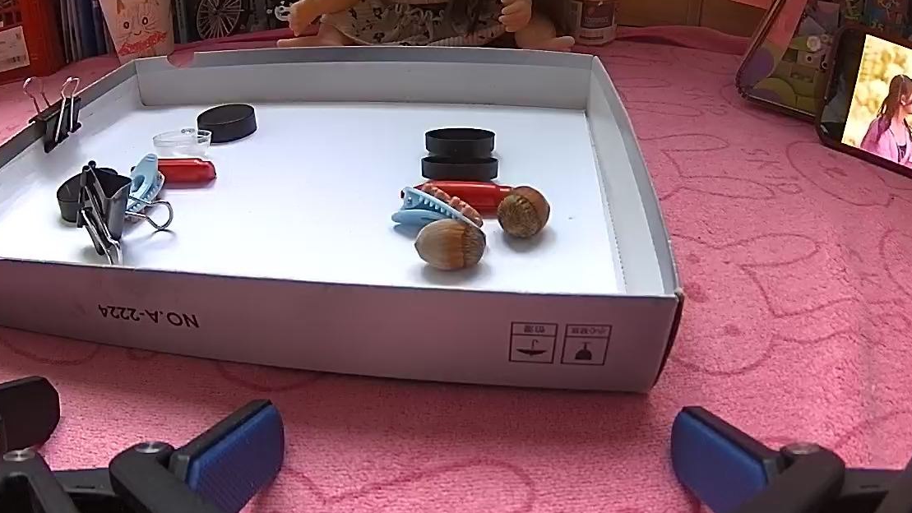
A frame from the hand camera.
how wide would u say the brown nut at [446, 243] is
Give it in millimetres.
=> roughly 24mm
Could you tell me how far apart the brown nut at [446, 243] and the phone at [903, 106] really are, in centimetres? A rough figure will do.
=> roughly 30cm
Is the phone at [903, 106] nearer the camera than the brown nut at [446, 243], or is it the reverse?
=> the brown nut
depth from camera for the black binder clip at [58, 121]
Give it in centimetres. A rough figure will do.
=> roughly 27cm
